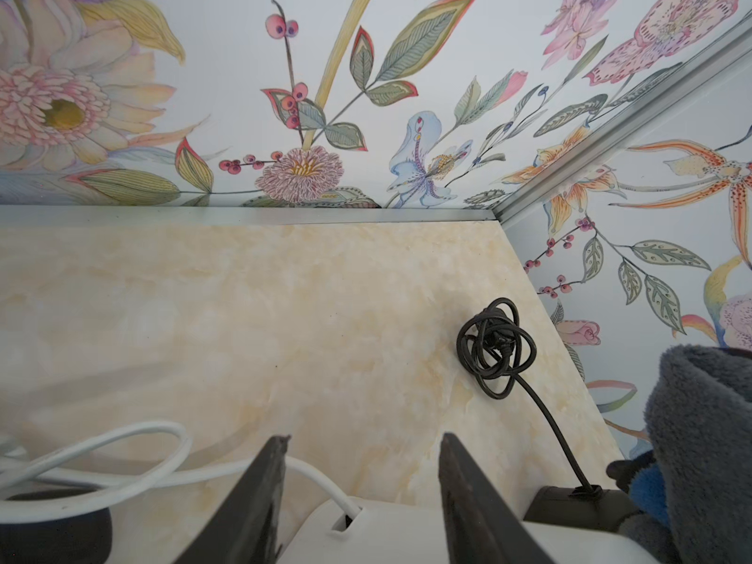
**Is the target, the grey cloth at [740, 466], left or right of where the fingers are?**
Right.

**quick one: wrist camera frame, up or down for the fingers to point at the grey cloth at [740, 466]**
Down.

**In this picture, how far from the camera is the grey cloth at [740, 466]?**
4.2in.

